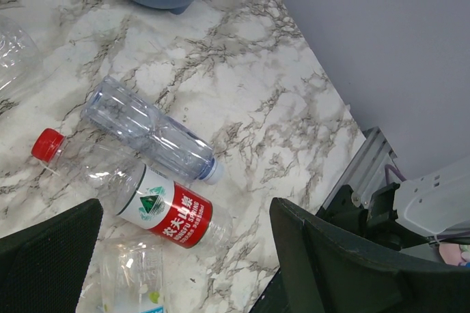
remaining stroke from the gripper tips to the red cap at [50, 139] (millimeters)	120
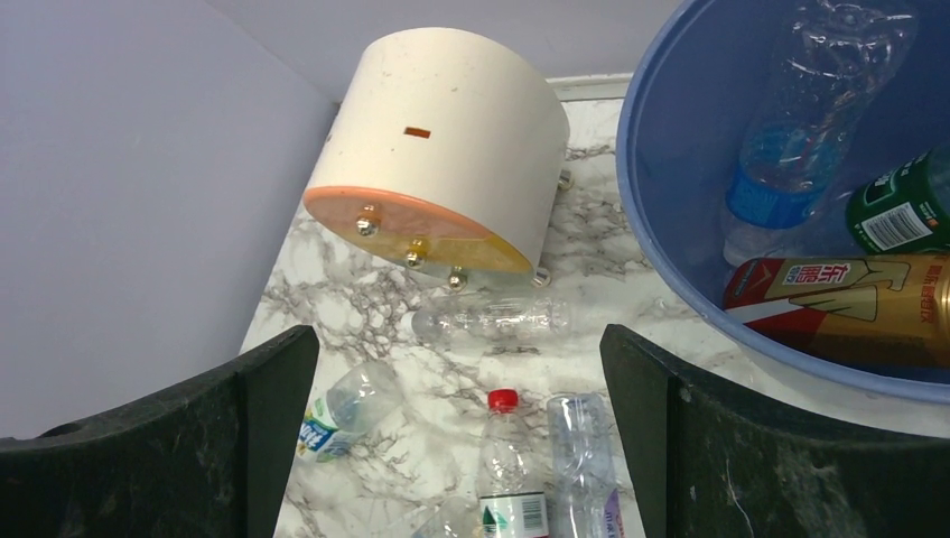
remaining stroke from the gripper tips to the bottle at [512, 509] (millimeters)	33
